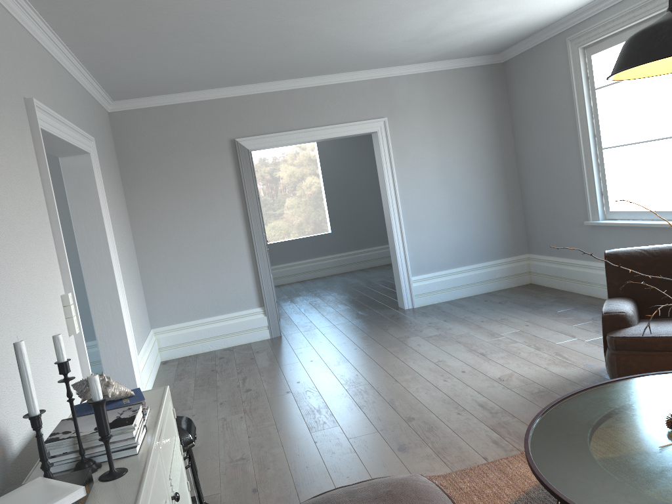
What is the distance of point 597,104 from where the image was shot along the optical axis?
5456mm

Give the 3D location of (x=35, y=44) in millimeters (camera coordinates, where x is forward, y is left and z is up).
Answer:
(3477, 1794, 1218)

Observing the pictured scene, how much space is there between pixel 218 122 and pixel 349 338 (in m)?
2.67

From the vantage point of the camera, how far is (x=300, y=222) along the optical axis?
42.3 ft

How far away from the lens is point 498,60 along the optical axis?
6.81 meters

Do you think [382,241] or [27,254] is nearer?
[27,254]

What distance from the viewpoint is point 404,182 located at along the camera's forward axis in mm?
6682

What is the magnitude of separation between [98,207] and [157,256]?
1658 mm

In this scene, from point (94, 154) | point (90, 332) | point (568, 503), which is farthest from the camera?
point (90, 332)

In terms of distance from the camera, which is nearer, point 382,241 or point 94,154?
point 94,154

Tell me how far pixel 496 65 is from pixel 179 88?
3.64 meters

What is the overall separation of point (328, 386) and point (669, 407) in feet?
8.92

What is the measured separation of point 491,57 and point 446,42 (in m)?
1.27

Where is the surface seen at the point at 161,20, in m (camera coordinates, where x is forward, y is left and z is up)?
(3.76, 1.13, 1.48)

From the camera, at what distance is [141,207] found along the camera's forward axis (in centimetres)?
609

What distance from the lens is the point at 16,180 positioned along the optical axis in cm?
264

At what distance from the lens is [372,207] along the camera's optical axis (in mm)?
10788

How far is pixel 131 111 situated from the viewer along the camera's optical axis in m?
6.02

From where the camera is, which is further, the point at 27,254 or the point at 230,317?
the point at 230,317

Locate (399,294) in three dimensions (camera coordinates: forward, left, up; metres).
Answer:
(6.83, -0.75, -0.54)

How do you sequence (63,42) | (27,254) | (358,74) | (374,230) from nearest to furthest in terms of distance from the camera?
1. (27,254)
2. (63,42)
3. (358,74)
4. (374,230)

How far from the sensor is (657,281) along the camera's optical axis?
3.60 m

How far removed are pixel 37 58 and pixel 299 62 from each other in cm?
262
